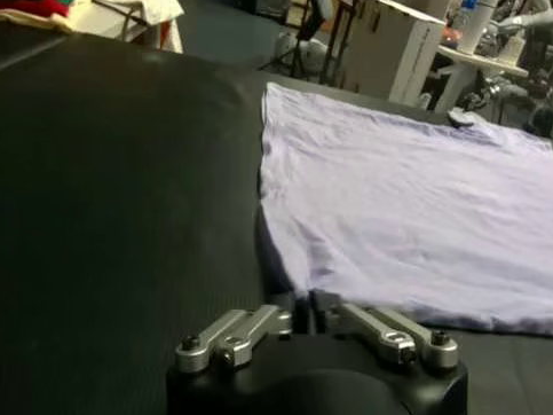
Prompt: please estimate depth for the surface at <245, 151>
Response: 38.3 cm

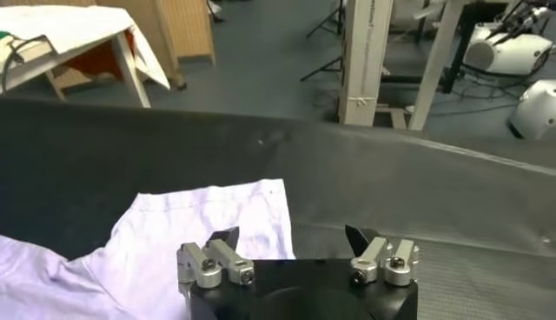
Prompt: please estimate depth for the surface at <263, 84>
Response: 226.7 cm

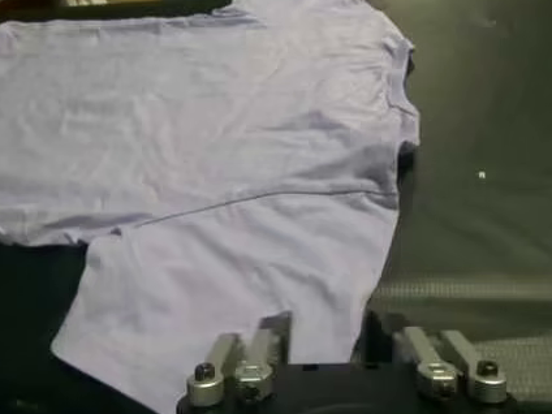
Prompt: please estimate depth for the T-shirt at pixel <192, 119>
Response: 40.0 cm

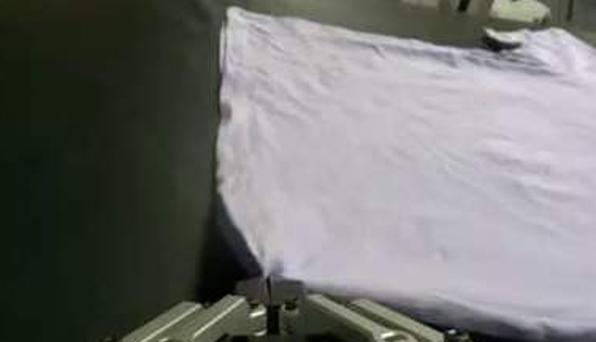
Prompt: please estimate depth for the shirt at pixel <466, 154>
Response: 42.2 cm

